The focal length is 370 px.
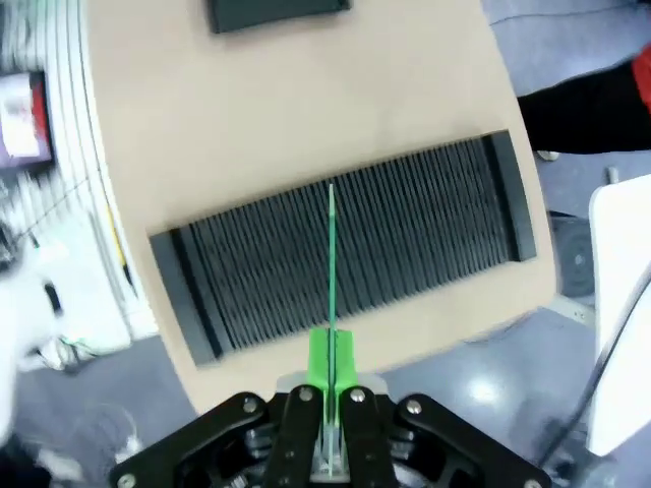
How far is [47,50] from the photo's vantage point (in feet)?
1.668

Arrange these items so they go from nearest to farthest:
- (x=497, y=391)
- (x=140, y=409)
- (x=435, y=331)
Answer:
(x=435, y=331) → (x=140, y=409) → (x=497, y=391)

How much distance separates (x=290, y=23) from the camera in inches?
16.81

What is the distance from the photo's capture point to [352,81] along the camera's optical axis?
44.6 cm

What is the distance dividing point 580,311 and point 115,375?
1722 millimetres

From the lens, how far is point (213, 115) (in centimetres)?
43.7

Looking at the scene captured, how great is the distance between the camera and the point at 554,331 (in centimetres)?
150.8

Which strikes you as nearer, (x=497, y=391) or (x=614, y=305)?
(x=614, y=305)

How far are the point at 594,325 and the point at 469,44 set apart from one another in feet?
2.109

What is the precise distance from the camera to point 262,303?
450 mm

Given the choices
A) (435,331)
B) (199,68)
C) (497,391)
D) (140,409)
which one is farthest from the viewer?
(497,391)

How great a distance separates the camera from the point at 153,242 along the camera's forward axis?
1.337 ft

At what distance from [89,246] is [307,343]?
43.4cm

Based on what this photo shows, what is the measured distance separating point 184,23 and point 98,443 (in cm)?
188.1

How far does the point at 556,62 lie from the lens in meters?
1.353

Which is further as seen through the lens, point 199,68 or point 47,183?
point 47,183

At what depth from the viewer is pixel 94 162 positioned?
55.1 cm

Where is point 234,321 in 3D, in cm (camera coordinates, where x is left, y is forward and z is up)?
(11.6, 45.0, -8.7)

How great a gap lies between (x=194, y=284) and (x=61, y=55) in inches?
22.89

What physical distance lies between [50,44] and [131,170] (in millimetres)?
457

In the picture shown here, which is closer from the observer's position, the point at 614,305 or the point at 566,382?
the point at 614,305

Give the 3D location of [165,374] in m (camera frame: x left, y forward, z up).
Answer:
(0.679, 1.387, -0.514)

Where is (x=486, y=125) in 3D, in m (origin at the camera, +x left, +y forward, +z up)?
(-0.233, 0.466, 0.185)
